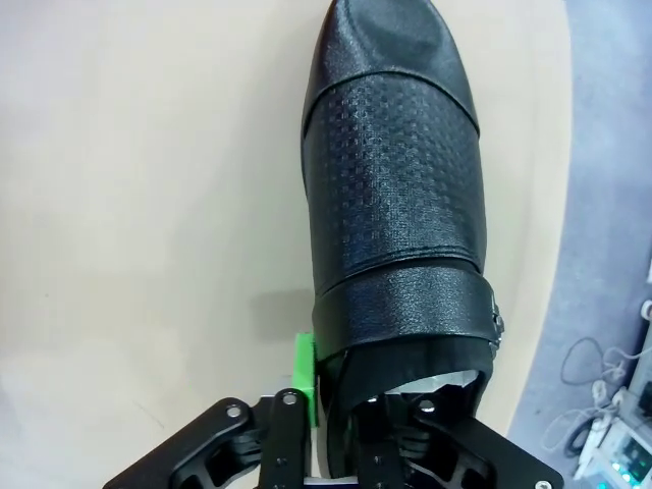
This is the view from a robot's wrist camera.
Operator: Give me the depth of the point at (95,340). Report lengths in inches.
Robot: approx. 7.7in
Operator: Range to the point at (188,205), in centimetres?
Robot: approx. 18.2cm
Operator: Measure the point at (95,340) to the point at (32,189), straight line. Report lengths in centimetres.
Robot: approx. 10.2cm
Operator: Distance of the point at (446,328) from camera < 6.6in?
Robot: yes
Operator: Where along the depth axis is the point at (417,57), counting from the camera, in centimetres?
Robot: approx. 13.7cm
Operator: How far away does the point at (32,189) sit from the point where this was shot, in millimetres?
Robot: approx. 170mm
